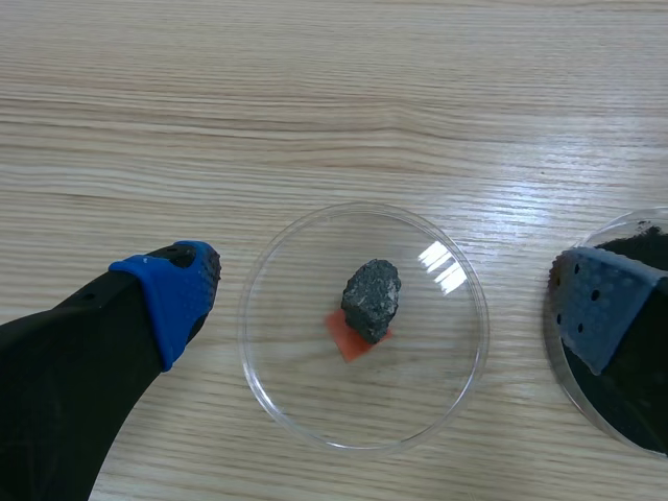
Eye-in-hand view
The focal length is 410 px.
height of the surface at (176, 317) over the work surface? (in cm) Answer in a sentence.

Relative to the work surface, the height of the surface at (176, 317) is 6.5cm.

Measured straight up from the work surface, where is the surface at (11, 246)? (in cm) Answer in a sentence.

Measured up from the work surface, the surface at (11, 246) is at 0.0cm.

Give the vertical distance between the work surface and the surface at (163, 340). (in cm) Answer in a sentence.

Measured up from the work surface, the surface at (163, 340) is at 6.8cm.

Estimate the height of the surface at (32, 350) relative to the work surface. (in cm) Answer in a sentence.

The surface at (32, 350) is 10.5cm above the work surface.

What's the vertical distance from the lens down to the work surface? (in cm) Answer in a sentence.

The lens's height over the work surface is 16.6cm.

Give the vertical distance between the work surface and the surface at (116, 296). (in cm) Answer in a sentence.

Relative to the work surface, the height of the surface at (116, 296) is 8.7cm.

